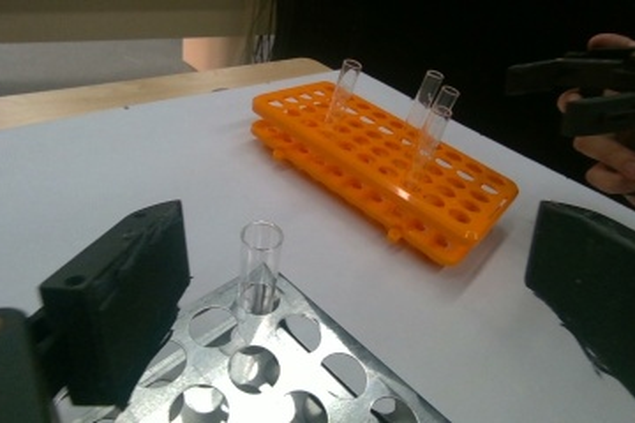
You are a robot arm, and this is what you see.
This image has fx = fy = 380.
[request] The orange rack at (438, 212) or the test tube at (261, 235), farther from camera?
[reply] the orange rack
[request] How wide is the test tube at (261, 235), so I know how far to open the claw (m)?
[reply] 0.014 m
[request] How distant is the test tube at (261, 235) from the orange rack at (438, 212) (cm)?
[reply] 18.5 cm
